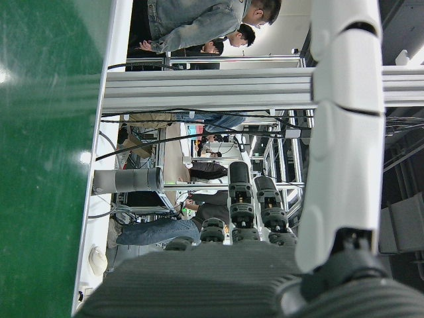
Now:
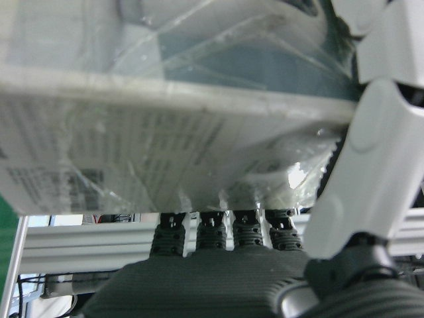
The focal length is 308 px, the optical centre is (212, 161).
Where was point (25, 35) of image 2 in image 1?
out of view
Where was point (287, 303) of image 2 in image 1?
moved
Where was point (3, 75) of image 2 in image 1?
out of view
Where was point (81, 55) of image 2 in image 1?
out of view
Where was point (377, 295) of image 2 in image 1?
on the gripper
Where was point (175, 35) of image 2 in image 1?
out of view
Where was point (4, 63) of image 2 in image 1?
out of view
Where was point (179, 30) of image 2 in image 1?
out of view
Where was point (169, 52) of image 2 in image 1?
out of view
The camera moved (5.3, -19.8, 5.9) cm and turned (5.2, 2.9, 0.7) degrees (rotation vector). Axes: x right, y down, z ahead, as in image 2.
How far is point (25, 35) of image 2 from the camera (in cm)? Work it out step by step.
Match in image 1: out of view, so can't triangulate
Depth ≈ 6.6 cm
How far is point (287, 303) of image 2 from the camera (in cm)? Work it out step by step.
Match in image 1: it moved, so can't triangulate
Depth ≈ 7.5 cm
